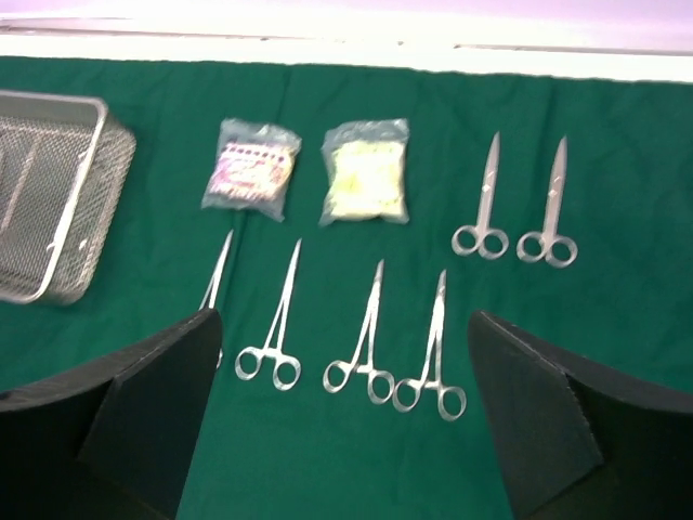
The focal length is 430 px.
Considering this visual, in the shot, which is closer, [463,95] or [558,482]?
[558,482]

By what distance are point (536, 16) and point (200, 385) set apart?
1.711 feet

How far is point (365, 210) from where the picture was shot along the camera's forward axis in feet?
1.466

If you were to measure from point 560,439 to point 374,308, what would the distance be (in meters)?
0.355

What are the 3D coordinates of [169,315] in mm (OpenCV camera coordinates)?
(-200, 66, 487)

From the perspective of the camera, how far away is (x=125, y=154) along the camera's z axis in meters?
0.535

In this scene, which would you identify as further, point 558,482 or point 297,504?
point 297,504

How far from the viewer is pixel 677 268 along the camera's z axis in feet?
1.267

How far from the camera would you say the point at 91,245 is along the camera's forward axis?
508 millimetres

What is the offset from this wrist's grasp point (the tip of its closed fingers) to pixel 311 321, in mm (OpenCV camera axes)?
(-32, 47, 300)

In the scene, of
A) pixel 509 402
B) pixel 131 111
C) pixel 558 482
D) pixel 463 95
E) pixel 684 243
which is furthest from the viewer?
pixel 131 111

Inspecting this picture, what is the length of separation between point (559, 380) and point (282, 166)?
1.416 feet

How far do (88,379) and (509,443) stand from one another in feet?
0.329

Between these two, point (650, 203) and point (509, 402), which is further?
point (650, 203)

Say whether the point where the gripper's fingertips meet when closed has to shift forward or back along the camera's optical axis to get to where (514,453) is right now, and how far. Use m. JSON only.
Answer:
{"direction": "back", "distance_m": 0.042}

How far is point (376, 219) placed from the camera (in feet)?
1.506

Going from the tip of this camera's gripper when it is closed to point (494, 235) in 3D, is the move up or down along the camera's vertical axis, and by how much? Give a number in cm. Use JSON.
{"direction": "up", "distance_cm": 4.2}

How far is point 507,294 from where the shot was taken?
41.3 cm

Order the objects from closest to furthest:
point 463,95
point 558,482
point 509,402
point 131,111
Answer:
point 558,482, point 509,402, point 463,95, point 131,111

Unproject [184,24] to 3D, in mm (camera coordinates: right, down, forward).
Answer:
(-223, -328, 590)

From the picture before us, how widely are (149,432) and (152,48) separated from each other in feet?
2.105

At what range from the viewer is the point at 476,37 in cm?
49.8

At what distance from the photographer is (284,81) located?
0.527m

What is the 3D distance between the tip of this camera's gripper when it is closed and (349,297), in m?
0.298

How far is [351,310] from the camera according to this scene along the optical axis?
0.443 meters

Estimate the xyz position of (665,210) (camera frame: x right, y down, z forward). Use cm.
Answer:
(30.4, -4.5, 40.0)

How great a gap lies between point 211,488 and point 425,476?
0.709ft
